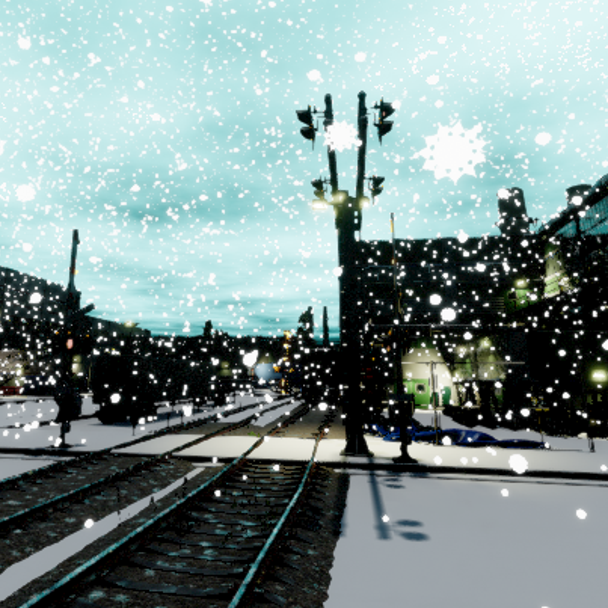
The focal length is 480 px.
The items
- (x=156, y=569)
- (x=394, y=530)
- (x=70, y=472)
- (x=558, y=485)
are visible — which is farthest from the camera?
(x=558, y=485)

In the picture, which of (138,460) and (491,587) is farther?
(138,460)

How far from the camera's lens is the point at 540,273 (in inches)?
1688

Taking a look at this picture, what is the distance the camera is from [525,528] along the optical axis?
9984mm

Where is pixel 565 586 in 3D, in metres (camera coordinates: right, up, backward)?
(3.45, -3.70, -7.37)

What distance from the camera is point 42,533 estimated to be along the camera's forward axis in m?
8.41

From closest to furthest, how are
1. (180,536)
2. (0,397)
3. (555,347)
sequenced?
(180,536)
(555,347)
(0,397)

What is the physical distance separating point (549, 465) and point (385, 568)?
9879 millimetres

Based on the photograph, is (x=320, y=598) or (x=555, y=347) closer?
(x=320, y=598)

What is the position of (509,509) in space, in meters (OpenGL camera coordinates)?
(4.31, -4.26, -11.40)

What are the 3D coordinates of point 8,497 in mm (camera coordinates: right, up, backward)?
(-6388, -4086, -10514)

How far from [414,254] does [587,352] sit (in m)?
19.8

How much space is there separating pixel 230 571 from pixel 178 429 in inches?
626

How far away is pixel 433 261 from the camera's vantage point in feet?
149

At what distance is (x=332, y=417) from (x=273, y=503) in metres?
20.7

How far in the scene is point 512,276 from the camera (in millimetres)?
44722

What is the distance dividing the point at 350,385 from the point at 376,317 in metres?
28.8

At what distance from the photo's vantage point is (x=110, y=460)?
1495cm

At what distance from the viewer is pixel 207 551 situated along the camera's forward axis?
786cm

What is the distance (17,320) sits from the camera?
195ft

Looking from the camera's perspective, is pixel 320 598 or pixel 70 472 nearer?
pixel 320 598

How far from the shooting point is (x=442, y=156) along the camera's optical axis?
4.53 feet

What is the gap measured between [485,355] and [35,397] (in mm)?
43298
